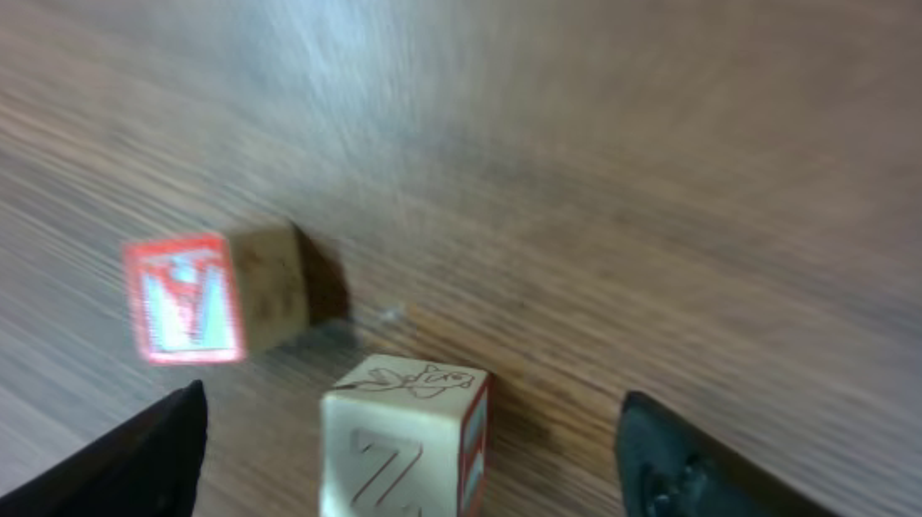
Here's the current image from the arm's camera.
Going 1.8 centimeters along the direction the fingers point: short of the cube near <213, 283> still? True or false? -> True
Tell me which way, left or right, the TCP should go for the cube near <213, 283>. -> Left
